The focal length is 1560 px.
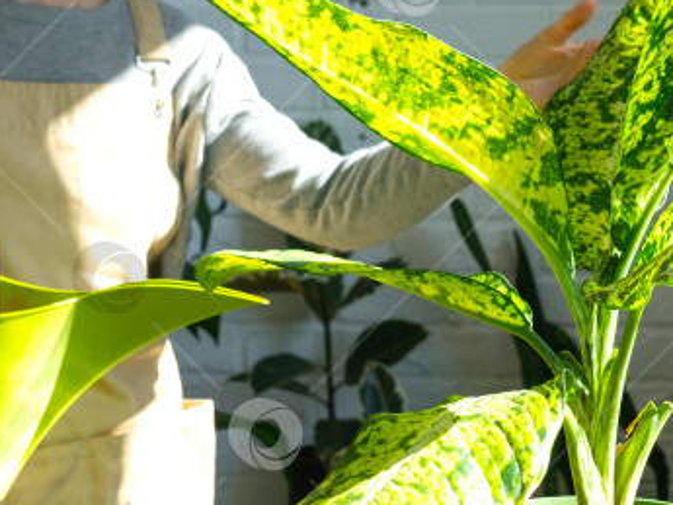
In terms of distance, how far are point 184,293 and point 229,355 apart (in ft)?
6.06

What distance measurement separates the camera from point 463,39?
271cm

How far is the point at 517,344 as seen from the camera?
8.97 ft

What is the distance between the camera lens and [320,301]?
2623 mm

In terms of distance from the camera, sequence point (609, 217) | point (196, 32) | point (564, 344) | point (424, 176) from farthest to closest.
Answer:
point (564, 344) → point (196, 32) → point (424, 176) → point (609, 217)

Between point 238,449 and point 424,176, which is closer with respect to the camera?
point 424,176

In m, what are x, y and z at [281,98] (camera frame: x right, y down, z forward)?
(-0.09, -0.27, 2.73)

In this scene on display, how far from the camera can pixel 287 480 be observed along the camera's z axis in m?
2.65

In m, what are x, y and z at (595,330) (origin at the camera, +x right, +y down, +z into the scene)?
(0.15, 0.05, 0.92)

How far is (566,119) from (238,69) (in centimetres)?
85

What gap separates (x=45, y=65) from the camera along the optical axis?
1634mm

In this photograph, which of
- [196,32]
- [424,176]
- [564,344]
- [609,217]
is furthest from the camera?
[564,344]

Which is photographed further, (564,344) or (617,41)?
(564,344)

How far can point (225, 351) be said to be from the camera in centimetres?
277

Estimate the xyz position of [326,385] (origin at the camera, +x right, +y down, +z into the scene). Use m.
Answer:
(-0.02, 0.23, 2.72)

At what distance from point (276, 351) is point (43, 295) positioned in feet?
5.76

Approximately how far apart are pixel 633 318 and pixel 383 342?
1.74 metres

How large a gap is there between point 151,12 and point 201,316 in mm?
826

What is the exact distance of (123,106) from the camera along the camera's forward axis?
165 centimetres

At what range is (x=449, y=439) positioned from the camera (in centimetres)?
79

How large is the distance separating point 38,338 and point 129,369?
672mm

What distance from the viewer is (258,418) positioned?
277cm

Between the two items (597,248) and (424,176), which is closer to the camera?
(597,248)
